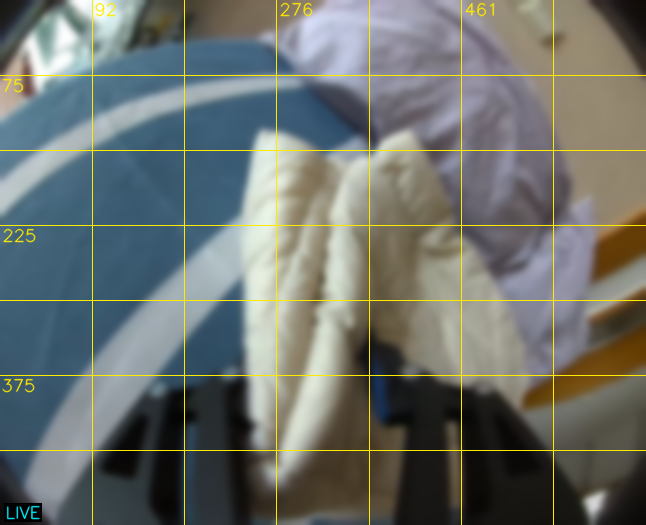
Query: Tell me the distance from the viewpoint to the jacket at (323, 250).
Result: 11.9 centimetres.
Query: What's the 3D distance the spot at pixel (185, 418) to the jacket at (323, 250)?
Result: 9.4 centimetres.
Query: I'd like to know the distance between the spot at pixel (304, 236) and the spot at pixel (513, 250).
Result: 46.6 centimetres.
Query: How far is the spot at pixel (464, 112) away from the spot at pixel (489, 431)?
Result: 35.0 centimetres.
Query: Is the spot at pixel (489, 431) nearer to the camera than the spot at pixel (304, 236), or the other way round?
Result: The spot at pixel (489, 431).
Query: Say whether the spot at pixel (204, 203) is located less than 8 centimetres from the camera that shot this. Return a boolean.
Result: False
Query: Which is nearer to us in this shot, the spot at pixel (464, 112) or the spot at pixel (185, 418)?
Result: The spot at pixel (185, 418).
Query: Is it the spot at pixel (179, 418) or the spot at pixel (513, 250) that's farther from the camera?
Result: The spot at pixel (513, 250).
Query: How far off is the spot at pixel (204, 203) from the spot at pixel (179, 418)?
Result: 11.2 centimetres.
